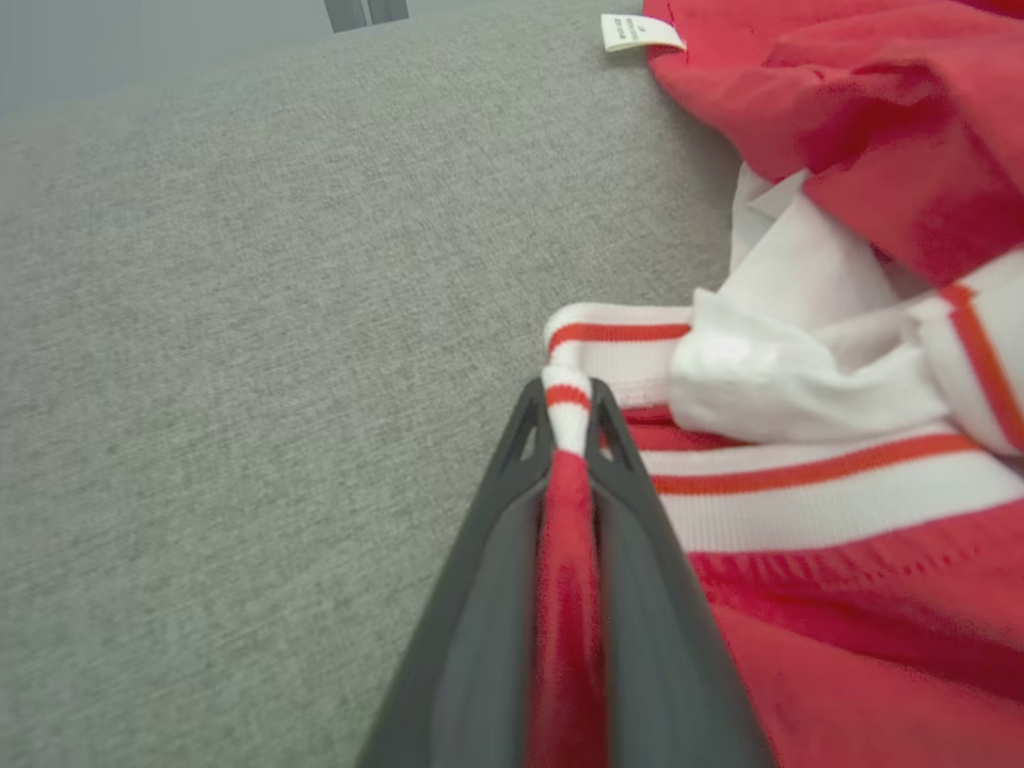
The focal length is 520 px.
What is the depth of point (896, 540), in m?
0.085
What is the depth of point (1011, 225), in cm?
9.7
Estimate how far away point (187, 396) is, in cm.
11.6
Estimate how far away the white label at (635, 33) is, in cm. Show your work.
True span ≈ 2.9 cm
Edges: (603, 33), (676, 33)
Apparent span = 676 - 603 = 73 px
Depth = focal length · true span / apparent span = 520 · 2.9 / 73 = 20.7 cm
